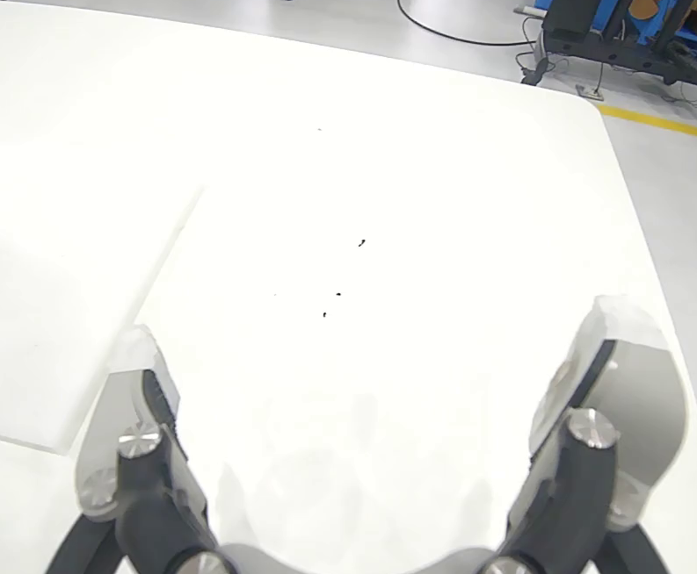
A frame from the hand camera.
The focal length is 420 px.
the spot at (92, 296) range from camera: 9.5 in
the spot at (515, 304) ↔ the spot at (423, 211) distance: 3.8 in
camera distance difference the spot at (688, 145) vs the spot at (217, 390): 62.0 in
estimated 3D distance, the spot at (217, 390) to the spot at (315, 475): 2.6 in
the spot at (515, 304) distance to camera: 10.8 in
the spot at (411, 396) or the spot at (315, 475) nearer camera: the spot at (315, 475)
